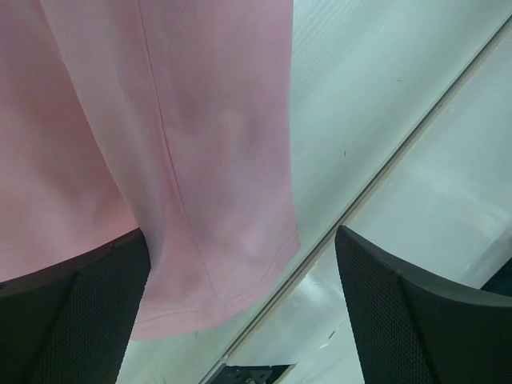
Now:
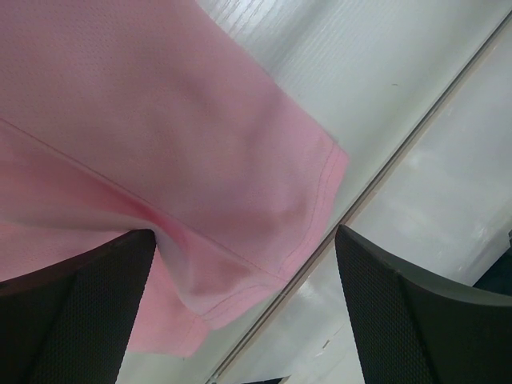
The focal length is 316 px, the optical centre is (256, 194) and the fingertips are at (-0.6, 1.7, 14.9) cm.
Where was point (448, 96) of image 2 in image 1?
[452, 93]
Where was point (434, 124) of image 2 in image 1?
[437, 120]
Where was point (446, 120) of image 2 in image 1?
[449, 117]
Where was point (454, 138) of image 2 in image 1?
[458, 135]
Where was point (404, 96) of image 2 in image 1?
[408, 92]
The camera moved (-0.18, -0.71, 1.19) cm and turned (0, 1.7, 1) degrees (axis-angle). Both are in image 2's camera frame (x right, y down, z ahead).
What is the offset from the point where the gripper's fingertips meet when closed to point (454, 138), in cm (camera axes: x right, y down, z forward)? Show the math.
Match in image 1: (458, 135)
Lens distortion: small
With the camera's turn undone = (458, 135) rotated by (0, -1.7, -1) degrees = (444, 133)
Parallax in x = 444 - 454 = -10 px
Pixels from centre = 444 - 256 = 188 px
Depth = (focal length * move right - pixels from centre * move ahead) / parallax = (316 * (-0.18) - 188 * 1.19) / (-10) = (-56.88 - 223.72) / (-10) = -280.6 / (-10) = 28.1 cm
Right of the camera ≈ 17.9 cm
Down from the camera ≈ -5.1 cm
Offset = (right, down, depth) - fingertips = (17.9, -5.1, 28.1) - (-0.6, 1.7, 14.9) = (18.5, -6.8, 13.2) cm
Between the fingers? no
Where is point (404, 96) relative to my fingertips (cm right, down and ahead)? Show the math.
Match in image 1: (408, 92)
Lens distortion: small
With the camera's turn undone = (408, 92) rotated by (0, -1.7, -1) degrees = (395, 91)
Parallax in x = 395 - 404 = -9 px, too small to triangulate
Estimated depth ≈ 22.5 cm
Right of the camera ≈ 10.7 cm
Down from the camera ≈ -7.1 cm
Offset = (right, down, depth) - fingertips = (10.7, -7.1, 22.5) - (-0.6, 1.7, 14.9) = (11.3, -8.8, 7.6) cm
Between the fingers? no
